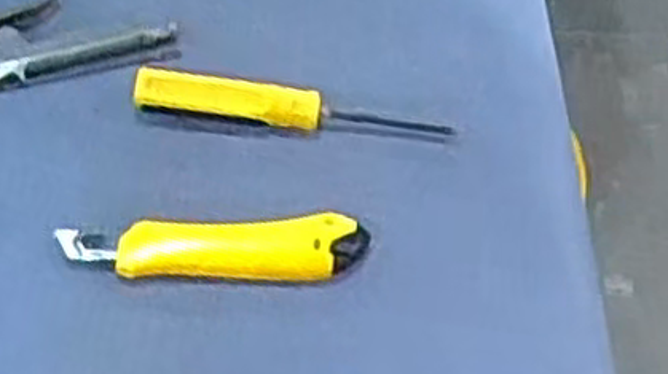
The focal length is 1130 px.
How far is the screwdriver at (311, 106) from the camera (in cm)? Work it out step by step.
Opposite edges: (134, 84), (455, 133)
Physical size across the view ≈ 20.2 cm
Size in the image = √((455 − 134)² + (133 − 84)²) = 325 px
Distance from the camera = focal length × physical size / size in the image = 1130 × 20.2 / 325 = 70.2 cm
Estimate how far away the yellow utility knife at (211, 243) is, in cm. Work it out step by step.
Opposite edges: (67, 259), (369, 245)
Physical size across the view ≈ 16.8 cm
Size in the image = √((369 − 67)² + (259 − 245)²) = 302 px
Distance from the camera = focal length × physical size / size in the image = 1130 × 16.8 / 302 = 62.9 cm
